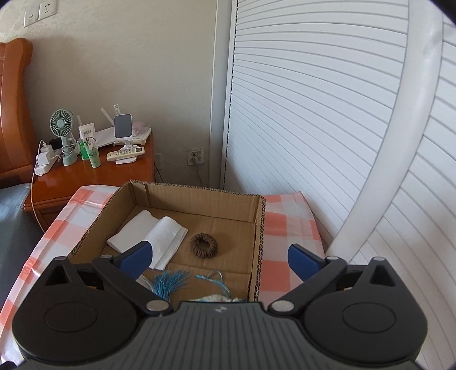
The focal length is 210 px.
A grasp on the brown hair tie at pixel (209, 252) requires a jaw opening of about 0.04m.
